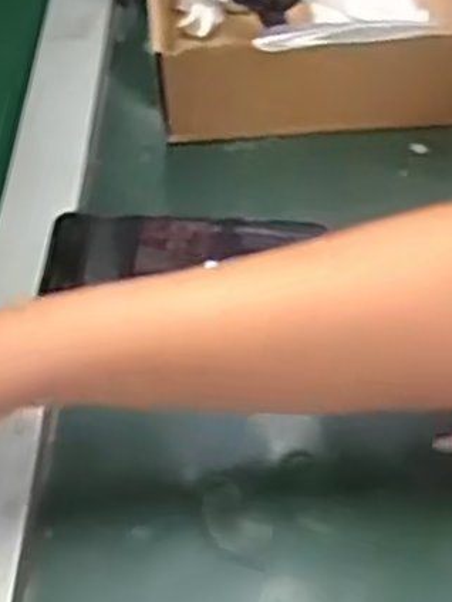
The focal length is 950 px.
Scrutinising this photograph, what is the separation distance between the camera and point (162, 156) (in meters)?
0.628

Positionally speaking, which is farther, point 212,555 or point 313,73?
point 313,73

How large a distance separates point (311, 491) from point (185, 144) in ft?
0.866

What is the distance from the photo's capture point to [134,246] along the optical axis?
554 millimetres

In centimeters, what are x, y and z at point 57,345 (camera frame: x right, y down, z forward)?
(-6.9, 1.8, 38.6)

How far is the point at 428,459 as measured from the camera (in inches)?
18.49

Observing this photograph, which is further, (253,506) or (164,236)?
(164,236)

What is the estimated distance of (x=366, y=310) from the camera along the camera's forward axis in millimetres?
389

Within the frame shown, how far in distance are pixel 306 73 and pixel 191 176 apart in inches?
3.85

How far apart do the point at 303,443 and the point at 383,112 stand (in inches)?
9.57

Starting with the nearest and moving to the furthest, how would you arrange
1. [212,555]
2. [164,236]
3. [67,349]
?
[67,349]
[212,555]
[164,236]

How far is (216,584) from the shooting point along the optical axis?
42.6 cm

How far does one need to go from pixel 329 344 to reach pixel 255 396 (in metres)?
0.040

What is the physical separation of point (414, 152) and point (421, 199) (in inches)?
1.29

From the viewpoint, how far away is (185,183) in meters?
0.618

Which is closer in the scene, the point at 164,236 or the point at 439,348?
the point at 439,348

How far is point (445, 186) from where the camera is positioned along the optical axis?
23.95 inches

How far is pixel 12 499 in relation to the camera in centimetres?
45.3

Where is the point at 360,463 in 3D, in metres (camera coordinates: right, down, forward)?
(0.067, 0.081, 0.476)

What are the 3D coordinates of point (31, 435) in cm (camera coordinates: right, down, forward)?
(-9.8, 6.8, 47.4)

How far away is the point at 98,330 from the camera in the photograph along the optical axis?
1.271 feet

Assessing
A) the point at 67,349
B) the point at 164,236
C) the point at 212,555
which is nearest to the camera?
the point at 67,349

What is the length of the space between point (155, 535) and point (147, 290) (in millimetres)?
127
